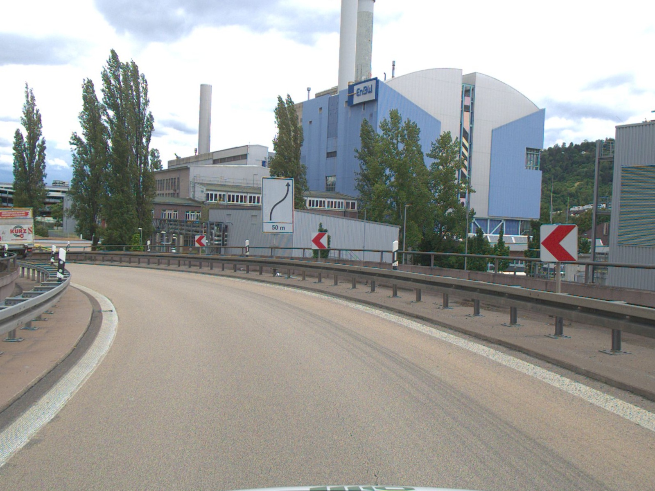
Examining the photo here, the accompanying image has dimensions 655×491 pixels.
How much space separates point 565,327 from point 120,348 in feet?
22.3

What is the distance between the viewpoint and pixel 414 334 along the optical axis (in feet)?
34.6

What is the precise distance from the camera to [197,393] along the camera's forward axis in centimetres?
683

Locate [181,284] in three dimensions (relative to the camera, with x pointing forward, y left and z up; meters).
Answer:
(23.37, 5.14, -1.32)

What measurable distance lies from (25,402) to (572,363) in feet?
19.5

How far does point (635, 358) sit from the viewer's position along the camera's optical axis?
7721 millimetres

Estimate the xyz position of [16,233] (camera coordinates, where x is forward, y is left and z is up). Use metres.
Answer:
(42.17, 19.86, 0.72)

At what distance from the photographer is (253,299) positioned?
668 inches

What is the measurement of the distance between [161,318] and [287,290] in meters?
6.05

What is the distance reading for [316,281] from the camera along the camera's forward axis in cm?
2148

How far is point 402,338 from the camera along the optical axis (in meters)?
10.1

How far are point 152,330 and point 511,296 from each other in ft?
20.5

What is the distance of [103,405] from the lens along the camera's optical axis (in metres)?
6.47

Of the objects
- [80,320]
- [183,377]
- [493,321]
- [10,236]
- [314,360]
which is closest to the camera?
[183,377]

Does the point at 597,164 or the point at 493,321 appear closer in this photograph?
the point at 493,321

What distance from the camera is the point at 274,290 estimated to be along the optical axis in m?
19.5

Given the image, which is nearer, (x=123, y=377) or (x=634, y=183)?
(x=123, y=377)

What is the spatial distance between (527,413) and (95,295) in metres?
16.2

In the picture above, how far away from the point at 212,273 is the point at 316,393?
71.3 feet

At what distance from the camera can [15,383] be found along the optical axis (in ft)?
23.5

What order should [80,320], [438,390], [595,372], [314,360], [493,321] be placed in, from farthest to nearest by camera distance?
1. [80,320]
2. [493,321]
3. [314,360]
4. [595,372]
5. [438,390]

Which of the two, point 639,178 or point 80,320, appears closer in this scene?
point 80,320

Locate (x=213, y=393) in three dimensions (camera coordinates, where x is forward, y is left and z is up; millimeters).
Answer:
(6856, 1186, -1458)
